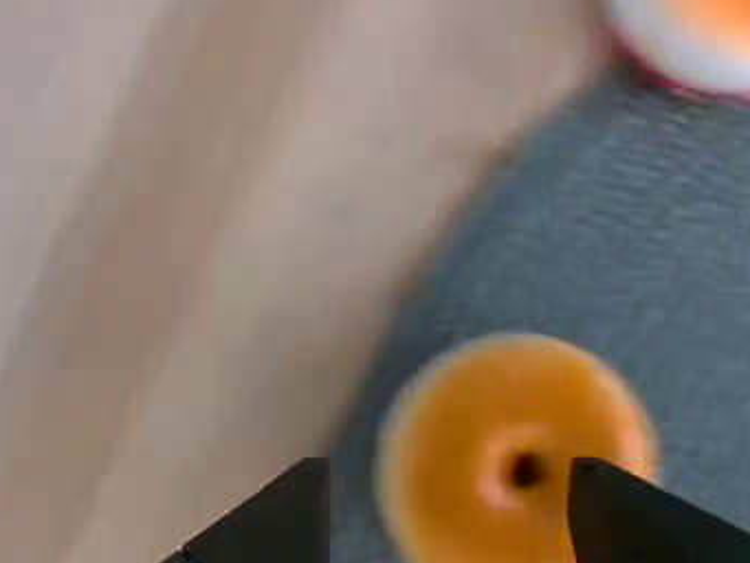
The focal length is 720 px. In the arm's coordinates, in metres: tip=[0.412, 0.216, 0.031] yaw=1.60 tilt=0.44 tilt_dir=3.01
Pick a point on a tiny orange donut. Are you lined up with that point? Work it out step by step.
Tiny orange donut: at (515, 471)
Going straight down, the gripper lands at: (450, 487)
Gap right in the image: about 0.012 m
Gap up in the image: about 0.003 m
Image right, in the arm's axes = (cos(yaw), sin(yaw)) = (cos(1.60), sin(1.60)) = (-0.029, 1.000)
Image up, in the arm's axes = (-sin(yaw), cos(yaw)) = (-1.000, -0.029)
Move = gap right * image right + gap up * image up = 0.012 * (-0.029, 1.000) + 0.003 * (-1.000, -0.029) = (-0.003, 0.012) m
New position = tip + move = (0.412, 0.216) + (-0.003, 0.012) = (0.409, 0.228) m
Distance to move = sqrt((-0.003)^2 + 0.012^2) = 0.012 m
Lined up (within 0.02 m)? 0.012 < 0.02, so yes
